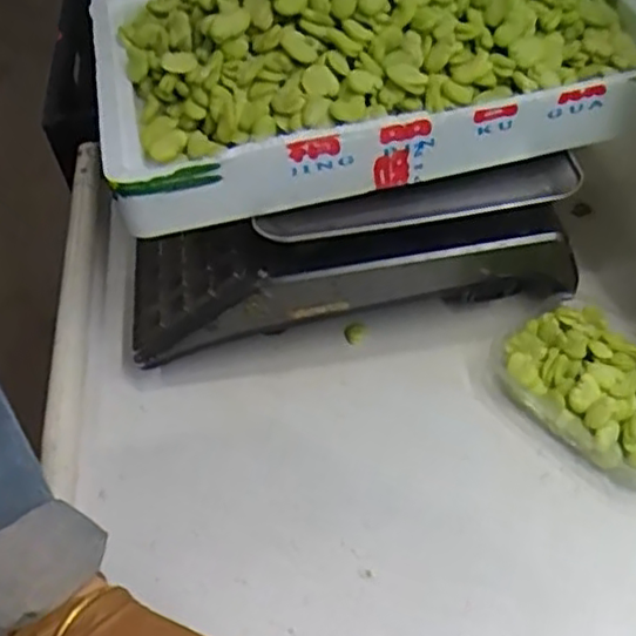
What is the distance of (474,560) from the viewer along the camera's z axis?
500mm

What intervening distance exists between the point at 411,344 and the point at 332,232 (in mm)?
141

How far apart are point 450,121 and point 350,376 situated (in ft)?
0.69

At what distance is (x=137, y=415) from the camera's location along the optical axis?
60.2cm

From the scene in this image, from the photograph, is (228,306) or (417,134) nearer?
(417,134)

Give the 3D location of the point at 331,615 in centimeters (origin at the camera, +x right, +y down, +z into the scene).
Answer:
(0.8, 18.5, 48.4)

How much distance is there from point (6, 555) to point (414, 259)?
320mm

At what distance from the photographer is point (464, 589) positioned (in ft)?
1.59

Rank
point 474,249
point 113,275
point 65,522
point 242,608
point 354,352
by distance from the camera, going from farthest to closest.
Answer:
point 113,275
point 354,352
point 474,249
point 242,608
point 65,522

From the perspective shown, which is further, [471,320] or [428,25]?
[471,320]

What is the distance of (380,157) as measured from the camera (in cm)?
52.2

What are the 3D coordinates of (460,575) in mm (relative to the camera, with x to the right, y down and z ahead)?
(91, 164, 493)

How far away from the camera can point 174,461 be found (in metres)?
0.57

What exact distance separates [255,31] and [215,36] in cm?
2.9

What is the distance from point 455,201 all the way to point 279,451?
219mm

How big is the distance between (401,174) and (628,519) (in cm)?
27.5

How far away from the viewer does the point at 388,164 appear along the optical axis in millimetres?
527

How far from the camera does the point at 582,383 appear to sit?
53.3cm

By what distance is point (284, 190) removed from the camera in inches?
20.52

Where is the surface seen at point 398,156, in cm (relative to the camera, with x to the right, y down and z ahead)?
(5.4, -10.8, 52.2)

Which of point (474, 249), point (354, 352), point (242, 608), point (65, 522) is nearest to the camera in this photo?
point (65, 522)

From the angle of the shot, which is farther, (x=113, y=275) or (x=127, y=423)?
(x=113, y=275)

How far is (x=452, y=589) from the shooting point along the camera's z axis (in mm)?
487
